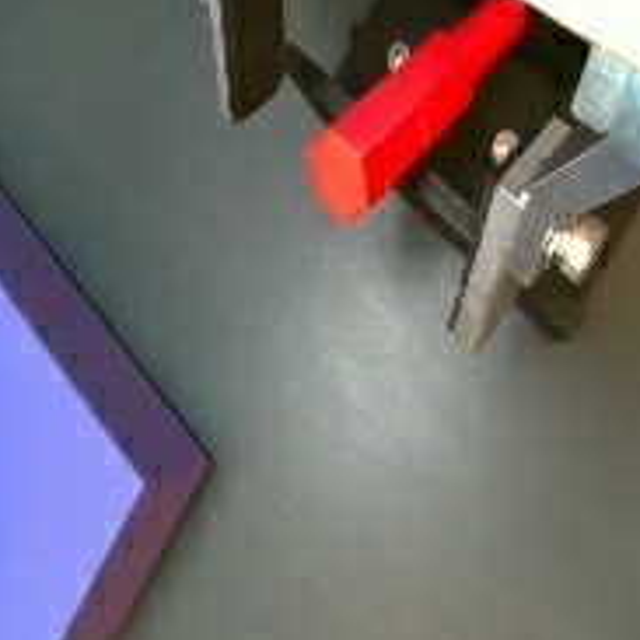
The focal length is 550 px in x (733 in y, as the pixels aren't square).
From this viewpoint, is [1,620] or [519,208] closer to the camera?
[519,208]

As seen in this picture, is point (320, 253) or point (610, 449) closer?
point (610, 449)

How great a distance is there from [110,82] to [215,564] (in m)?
0.18

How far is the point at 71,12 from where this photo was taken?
11.13 inches

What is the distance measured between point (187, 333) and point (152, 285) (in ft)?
0.09

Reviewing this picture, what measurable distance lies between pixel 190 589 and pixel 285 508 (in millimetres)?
54

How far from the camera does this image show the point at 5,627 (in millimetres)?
211

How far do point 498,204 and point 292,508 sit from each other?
156 millimetres

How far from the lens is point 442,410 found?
0.22 metres

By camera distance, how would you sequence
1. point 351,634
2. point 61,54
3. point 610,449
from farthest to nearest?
point 61,54
point 351,634
point 610,449

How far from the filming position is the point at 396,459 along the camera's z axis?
22.3 centimetres

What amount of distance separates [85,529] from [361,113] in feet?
0.49

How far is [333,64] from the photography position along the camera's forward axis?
9.37 inches

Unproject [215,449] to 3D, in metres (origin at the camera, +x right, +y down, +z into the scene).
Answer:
(-0.047, 0.044, 0.247)

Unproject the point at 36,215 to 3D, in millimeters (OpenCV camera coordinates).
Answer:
(-148, -41, 284)

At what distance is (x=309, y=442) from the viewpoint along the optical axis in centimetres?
23.4

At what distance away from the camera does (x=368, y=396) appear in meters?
0.23

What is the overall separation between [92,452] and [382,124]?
0.452 ft

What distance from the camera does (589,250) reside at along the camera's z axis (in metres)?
0.11

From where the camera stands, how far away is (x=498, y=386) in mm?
212

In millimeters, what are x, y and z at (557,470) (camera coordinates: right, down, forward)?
(89, 42, 205)

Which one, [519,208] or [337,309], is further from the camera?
[337,309]

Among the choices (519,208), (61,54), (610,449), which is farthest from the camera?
(61,54)
